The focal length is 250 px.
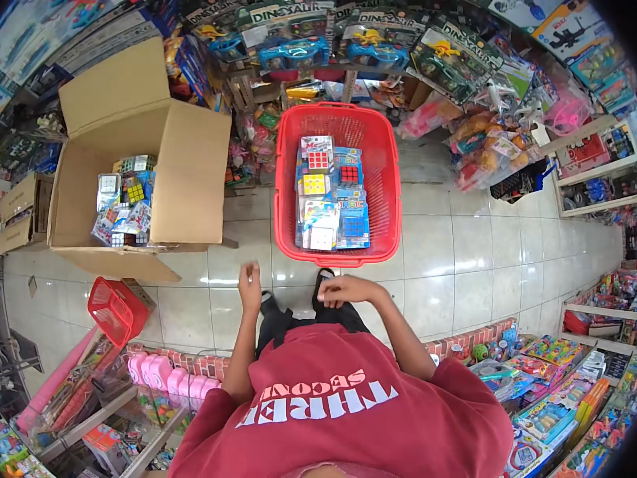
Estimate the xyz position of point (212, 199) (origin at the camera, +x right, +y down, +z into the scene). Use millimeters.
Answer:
(-227, -86, 490)

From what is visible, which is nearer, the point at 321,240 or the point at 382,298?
the point at 382,298

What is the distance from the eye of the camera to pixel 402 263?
1.446m

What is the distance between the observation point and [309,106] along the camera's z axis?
0.565 metres

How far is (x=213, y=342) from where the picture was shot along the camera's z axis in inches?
53.37

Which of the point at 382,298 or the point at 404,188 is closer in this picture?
the point at 382,298

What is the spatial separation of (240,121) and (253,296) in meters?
0.872

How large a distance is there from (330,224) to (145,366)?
57.27 inches

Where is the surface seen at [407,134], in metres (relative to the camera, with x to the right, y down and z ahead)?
(0.463, -0.536, 1.122)

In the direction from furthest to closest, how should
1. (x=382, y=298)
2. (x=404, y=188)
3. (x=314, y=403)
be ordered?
(x=404, y=188) → (x=382, y=298) → (x=314, y=403)

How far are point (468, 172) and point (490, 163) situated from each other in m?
0.146

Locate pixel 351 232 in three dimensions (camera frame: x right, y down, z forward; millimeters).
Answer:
(87, -17, 653)

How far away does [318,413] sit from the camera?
0.196 metres

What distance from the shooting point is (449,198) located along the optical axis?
1519mm

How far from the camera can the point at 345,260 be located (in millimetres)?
549

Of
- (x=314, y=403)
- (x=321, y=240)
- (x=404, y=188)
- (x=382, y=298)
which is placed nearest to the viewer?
(x=314, y=403)

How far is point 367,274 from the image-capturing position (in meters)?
1.381

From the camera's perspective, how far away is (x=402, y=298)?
142.5cm

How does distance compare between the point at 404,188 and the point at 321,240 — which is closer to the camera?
the point at 321,240

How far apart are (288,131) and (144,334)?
1.667m

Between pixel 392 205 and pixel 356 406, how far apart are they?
0.466 m

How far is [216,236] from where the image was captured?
1.698ft

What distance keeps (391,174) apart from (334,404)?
52.0 cm
